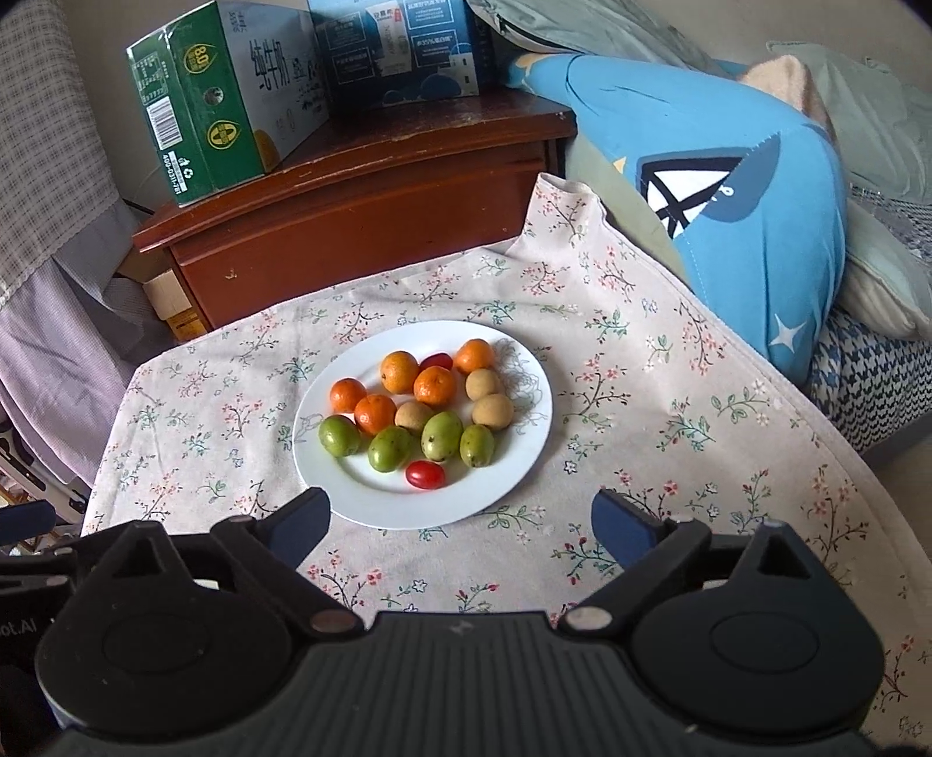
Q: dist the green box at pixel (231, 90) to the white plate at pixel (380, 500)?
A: around 38.7 centimetres
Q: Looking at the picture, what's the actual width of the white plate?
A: around 20.3 centimetres
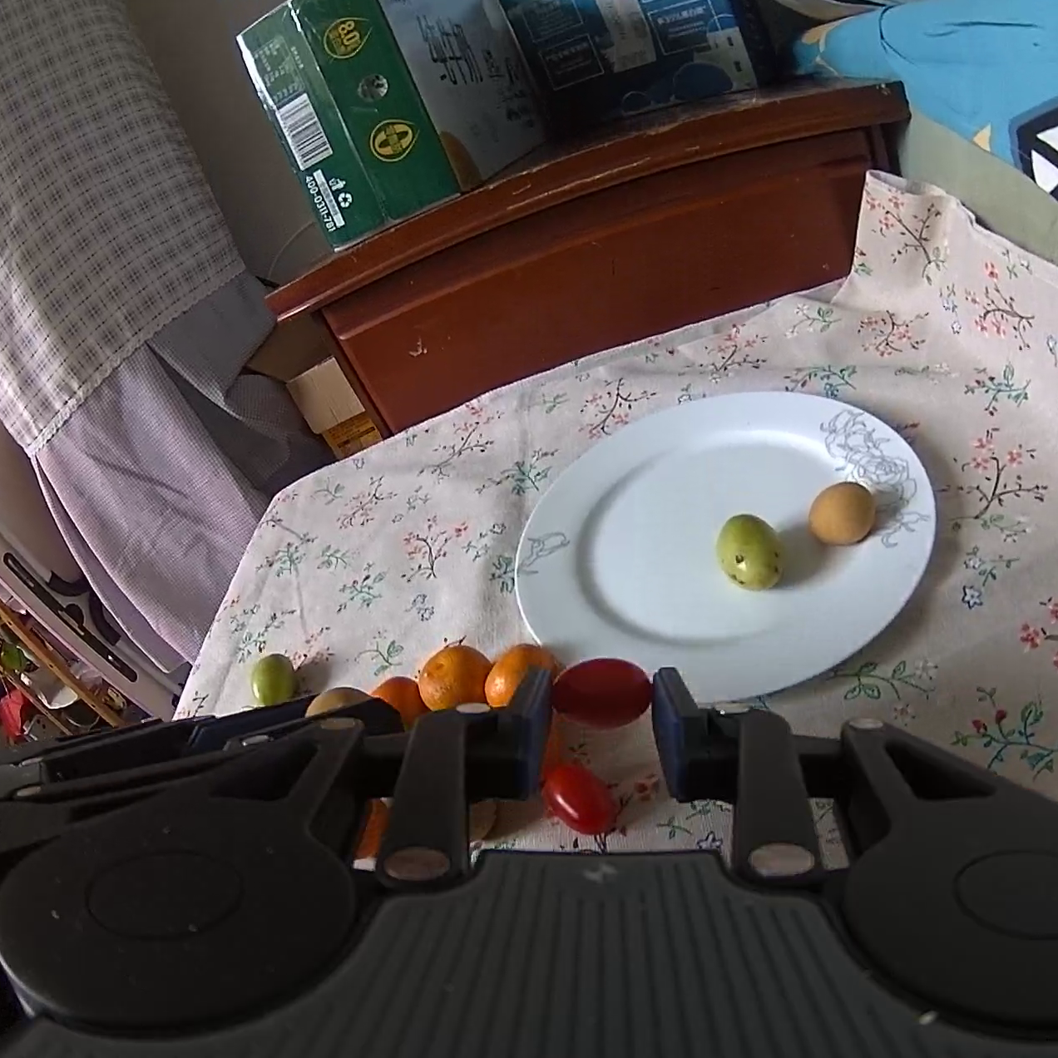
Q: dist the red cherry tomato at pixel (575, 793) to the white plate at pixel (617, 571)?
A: around 12.0 centimetres
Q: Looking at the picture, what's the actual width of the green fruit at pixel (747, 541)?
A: around 2.7 centimetres
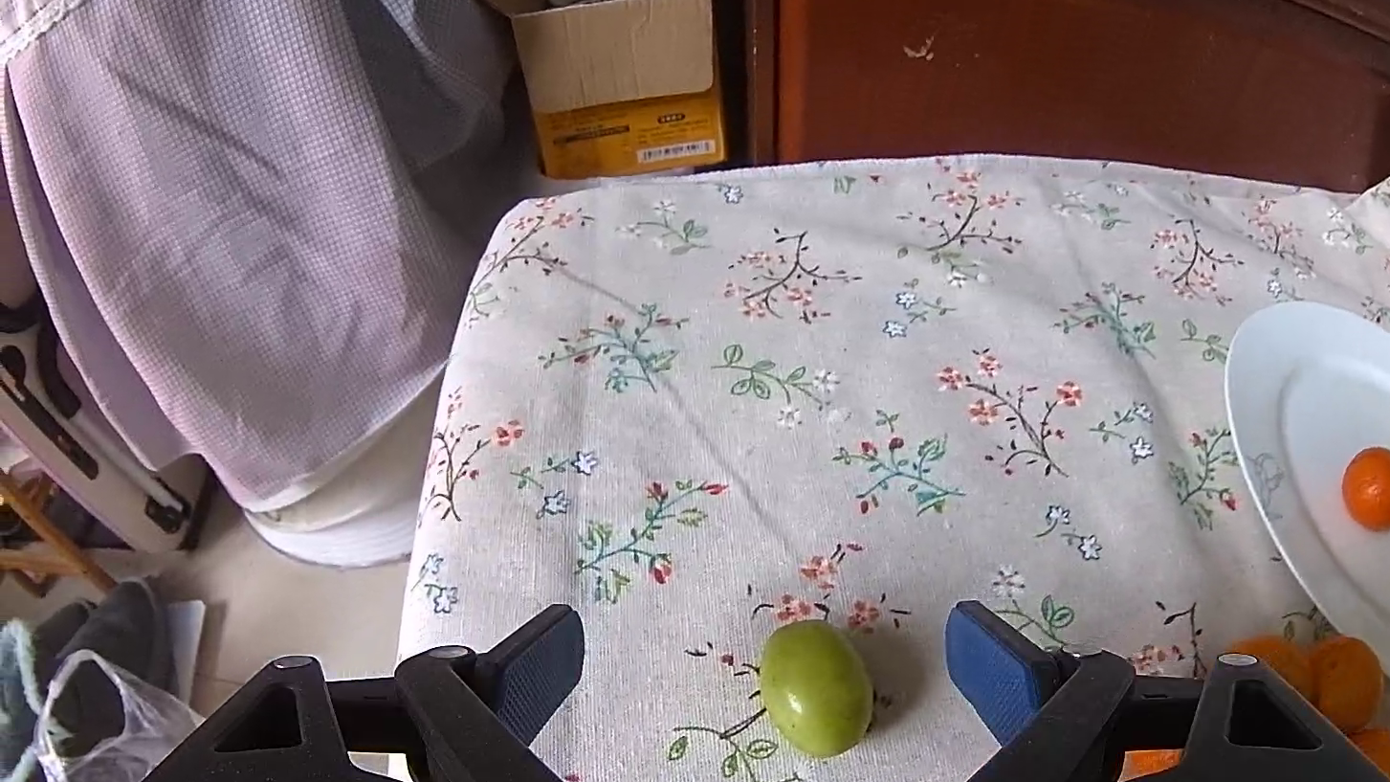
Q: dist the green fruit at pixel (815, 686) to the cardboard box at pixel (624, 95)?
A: around 38.8 centimetres
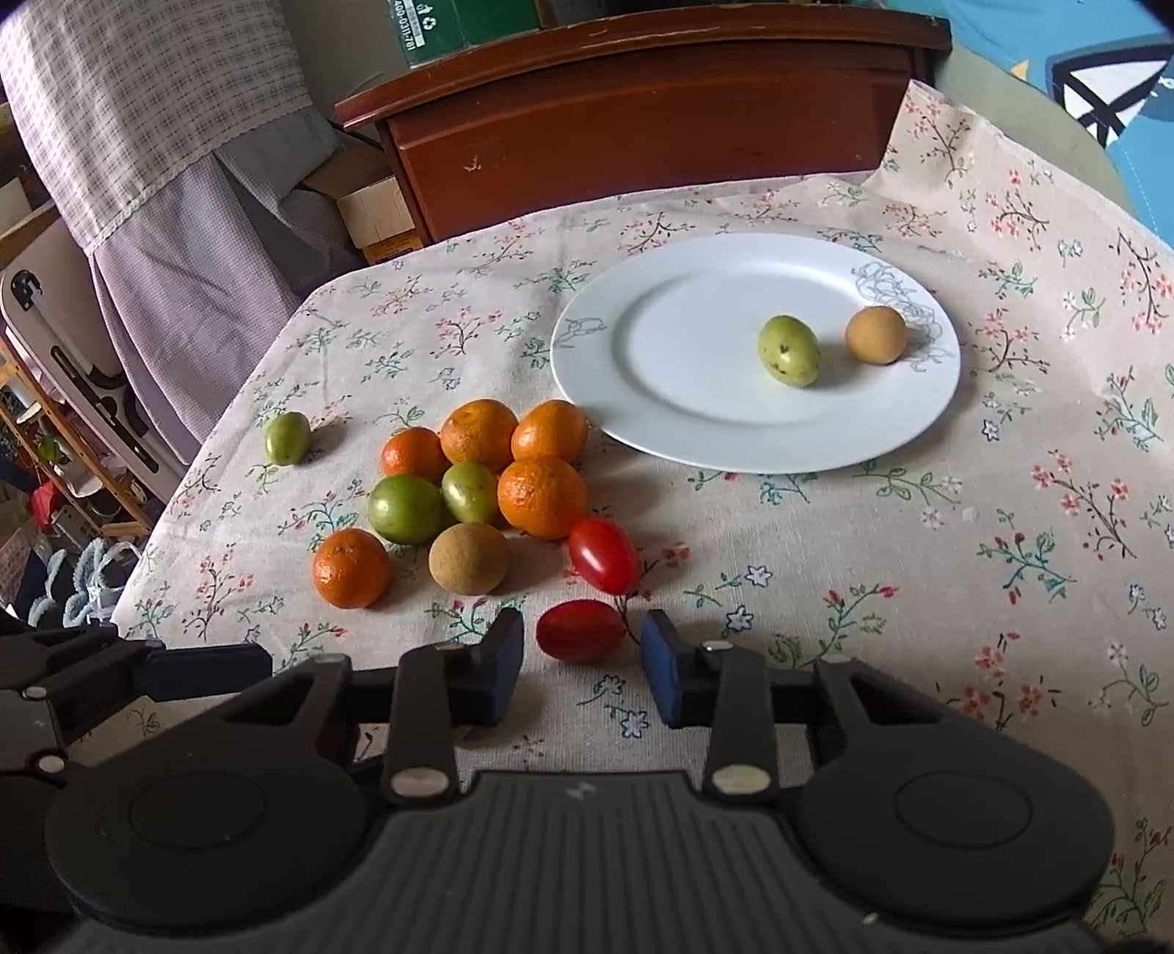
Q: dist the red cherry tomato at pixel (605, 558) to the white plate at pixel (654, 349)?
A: around 13.2 centimetres
